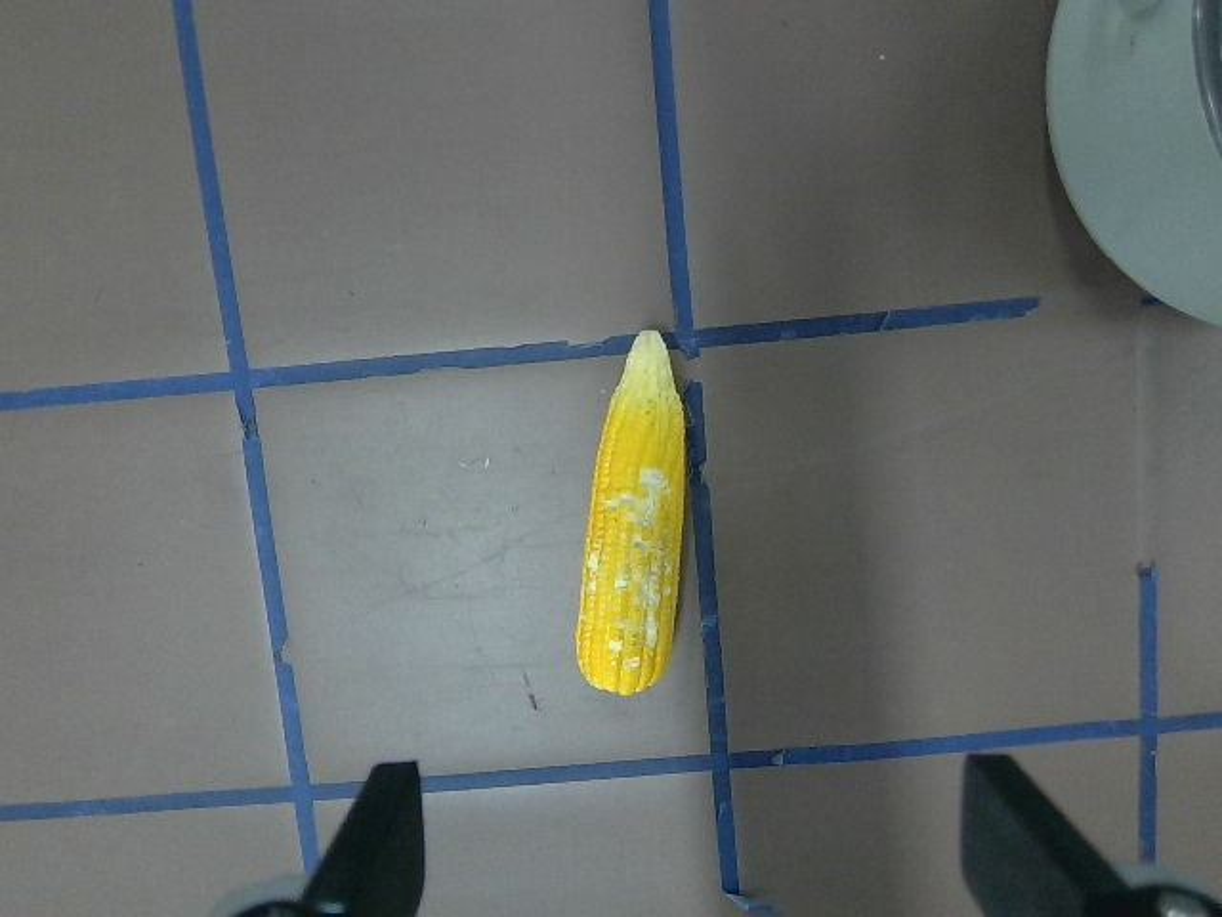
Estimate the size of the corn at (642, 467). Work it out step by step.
True size ≈ 18.5 cm
Opposite edges: (618, 692), (658, 333)
Size in pixels = √((658 - 618)² + (692 - 333)²) = 361 px
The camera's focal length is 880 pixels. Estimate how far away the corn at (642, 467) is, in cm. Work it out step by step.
Depth = focal length × true size / size in pixels = 880 × 18.5 / 361 = 45.1 cm
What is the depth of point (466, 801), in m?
0.517
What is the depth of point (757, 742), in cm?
50.7
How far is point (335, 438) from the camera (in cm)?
48.5
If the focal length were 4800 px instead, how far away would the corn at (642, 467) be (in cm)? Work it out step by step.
Depth = focal length × true size / size in pixels = 4800 × 18.5 / 361 = 246.0 cm
